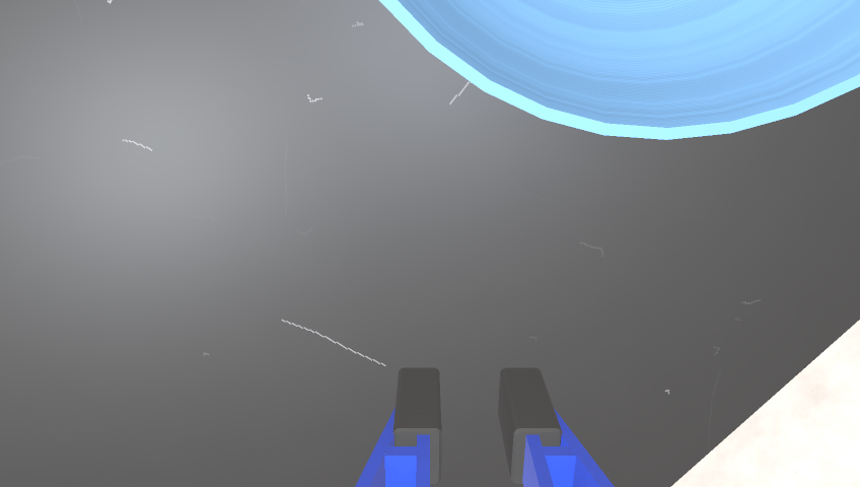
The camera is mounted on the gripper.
Q: Find the offset of point column 561, row 7 from the fingertip point, expressed in the gripper frame.
A: Right: 30 mm, up: 87 mm, forward: 67 mm
Q: With respect to the gripper, is point column 731, row 122 located on the left or on the right?
A: Right
Q: Operator question: is point column 843, row 45 to the gripper's left in this view? Answer yes or no.
A: No
